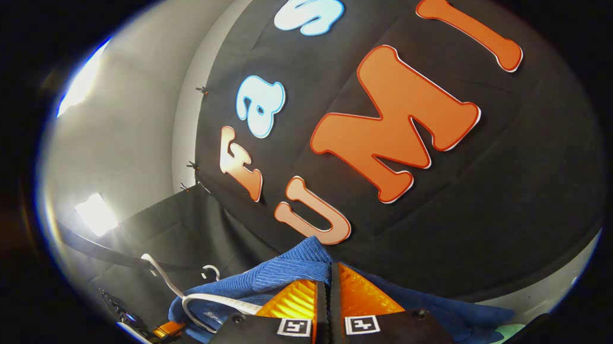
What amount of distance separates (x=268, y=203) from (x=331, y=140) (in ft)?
1.314

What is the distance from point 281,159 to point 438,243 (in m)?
0.605

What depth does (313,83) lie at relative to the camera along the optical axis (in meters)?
0.473

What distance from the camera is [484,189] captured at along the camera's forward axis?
12.69 inches

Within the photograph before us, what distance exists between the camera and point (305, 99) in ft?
1.644

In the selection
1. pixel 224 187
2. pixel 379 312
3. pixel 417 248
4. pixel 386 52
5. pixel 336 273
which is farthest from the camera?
pixel 224 187

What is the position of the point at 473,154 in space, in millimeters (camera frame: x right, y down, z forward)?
(388, -55, 317)

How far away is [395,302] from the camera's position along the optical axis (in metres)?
0.070

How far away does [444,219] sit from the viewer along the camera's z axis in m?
0.415

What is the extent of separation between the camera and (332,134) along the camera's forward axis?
486 millimetres

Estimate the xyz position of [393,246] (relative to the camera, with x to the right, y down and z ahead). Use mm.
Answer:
(288, 284, 541)

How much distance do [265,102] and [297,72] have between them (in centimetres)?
16.3

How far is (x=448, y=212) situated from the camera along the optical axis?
0.401m

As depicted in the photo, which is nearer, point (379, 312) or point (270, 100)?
point (379, 312)

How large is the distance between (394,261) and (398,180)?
15.10 inches

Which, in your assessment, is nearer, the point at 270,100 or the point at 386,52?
the point at 386,52

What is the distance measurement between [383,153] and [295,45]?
1.474 feet

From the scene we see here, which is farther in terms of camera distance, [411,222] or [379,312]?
[411,222]

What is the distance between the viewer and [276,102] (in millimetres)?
563

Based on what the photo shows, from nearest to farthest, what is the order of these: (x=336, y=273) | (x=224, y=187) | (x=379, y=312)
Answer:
1. (x=379, y=312)
2. (x=336, y=273)
3. (x=224, y=187)

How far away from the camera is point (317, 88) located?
1.546 feet

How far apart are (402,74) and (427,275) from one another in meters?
0.797

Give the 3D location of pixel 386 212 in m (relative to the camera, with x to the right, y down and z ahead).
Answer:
(0.228, 0.128, 0.493)
